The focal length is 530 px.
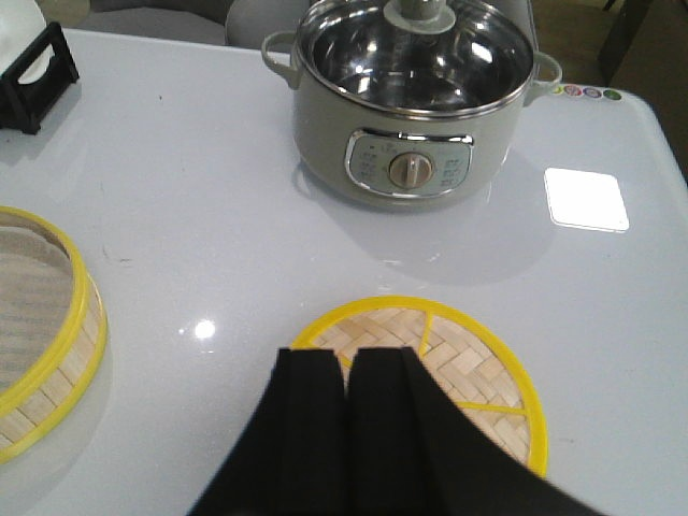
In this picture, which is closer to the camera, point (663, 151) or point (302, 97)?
point (302, 97)

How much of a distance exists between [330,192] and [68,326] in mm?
303

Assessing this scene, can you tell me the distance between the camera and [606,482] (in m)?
0.416

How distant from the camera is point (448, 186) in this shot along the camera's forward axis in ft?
1.717

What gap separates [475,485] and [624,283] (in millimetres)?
545

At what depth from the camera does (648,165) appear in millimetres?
662

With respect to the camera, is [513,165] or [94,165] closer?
[94,165]

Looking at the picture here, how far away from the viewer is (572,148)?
2.211 feet

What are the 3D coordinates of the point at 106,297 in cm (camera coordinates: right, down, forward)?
(-21.5, 4.8, 49.0)

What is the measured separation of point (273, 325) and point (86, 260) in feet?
0.640

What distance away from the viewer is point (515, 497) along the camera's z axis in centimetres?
6.7

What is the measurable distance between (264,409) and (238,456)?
14mm

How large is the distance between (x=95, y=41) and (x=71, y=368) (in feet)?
1.758

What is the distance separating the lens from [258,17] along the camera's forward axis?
0.816 m

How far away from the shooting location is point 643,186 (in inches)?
25.06

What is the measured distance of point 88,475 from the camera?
15.51 inches

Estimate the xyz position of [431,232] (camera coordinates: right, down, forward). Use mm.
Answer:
(98, -14, 569)

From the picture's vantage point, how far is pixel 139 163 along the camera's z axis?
1.988ft

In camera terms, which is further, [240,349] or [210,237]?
[210,237]

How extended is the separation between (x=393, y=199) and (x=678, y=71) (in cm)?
115.7

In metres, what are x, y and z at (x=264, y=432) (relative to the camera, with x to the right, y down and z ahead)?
(-0.012, 0.030, 0.086)

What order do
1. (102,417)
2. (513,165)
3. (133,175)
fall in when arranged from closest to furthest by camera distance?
1. (102,417)
2. (133,175)
3. (513,165)

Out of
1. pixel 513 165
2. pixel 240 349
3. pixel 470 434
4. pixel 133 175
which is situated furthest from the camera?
pixel 513 165
